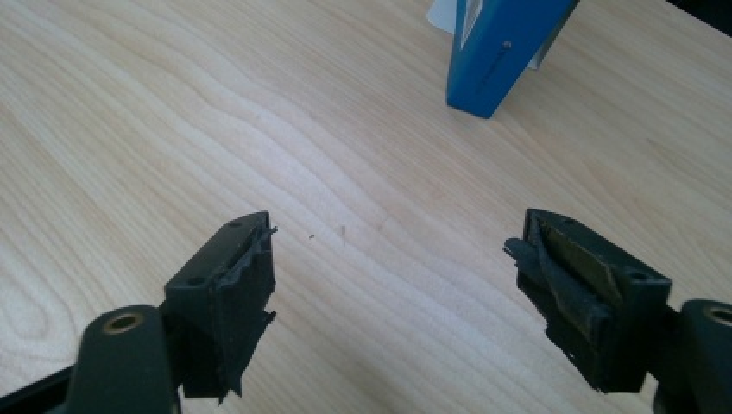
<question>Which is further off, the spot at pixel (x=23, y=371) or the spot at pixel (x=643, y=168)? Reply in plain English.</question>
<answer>the spot at pixel (x=643, y=168)</answer>
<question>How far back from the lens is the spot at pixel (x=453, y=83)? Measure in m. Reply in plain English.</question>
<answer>It's 0.213m away.</answer>
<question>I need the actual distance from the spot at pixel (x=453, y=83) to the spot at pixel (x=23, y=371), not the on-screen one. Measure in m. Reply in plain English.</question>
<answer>It's about 0.226m.</answer>
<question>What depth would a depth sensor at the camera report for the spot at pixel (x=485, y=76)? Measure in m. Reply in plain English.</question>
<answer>I'd say 0.199m.</answer>
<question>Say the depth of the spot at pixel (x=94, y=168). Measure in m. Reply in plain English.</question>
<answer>Its depth is about 0.165m.</answer>
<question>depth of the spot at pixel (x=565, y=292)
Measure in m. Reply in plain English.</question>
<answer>Close to 0.077m.</answer>
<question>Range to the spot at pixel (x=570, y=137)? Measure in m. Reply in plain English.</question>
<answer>Close to 0.230m.</answer>
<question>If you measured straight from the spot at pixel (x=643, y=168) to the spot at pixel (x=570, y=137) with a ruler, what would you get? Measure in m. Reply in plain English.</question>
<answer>About 0.048m apart.</answer>
